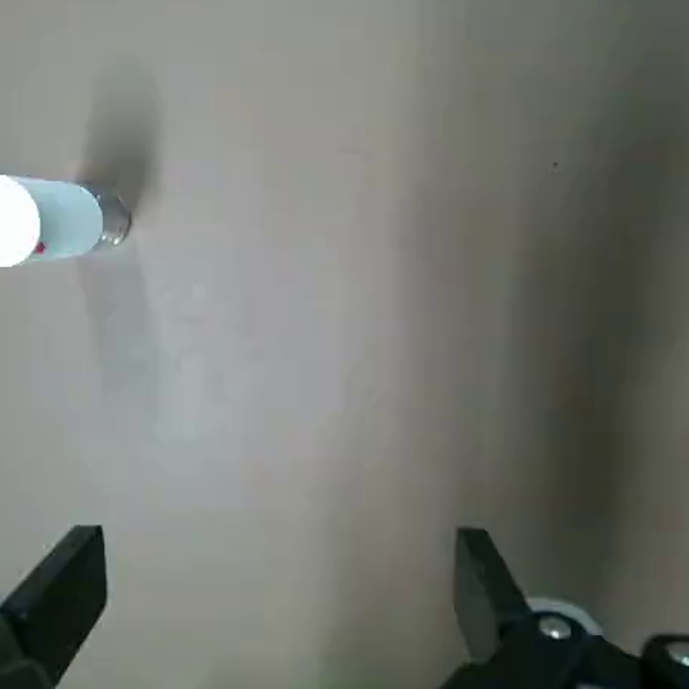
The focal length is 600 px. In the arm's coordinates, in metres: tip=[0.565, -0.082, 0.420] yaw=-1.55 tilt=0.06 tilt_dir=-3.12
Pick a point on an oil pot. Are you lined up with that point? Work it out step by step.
Oil pot: pixel (29, 220)
Spot straight below the gripper: (314, 315)
Error right in the image ≈ -0.179 m
Error up in the image ≈ 0.088 m
Image right, in the arm's axes = (cos(yaw), sin(yaw)) = (cos(-1.55), sin(-1.55)) = (0.021, -1.000)
Image up, in the arm's axes = (-sin(yaw), cos(yaw)) = (1.000, 0.021)
Move = error right · image right + error up · image up = -0.179 · (0.021, -1.000) + 0.088 · (1.000, 0.021) = (0.084, 0.181) m
Target = tip + move = (0.565, -0.082) + (0.084, 0.181) = (0.649, 0.099) m
Length of the move = √(0.084² + 0.181²) = 0.200 m
Lined up (within 0.02 m)? 0.200 ≥ 0.02, so no
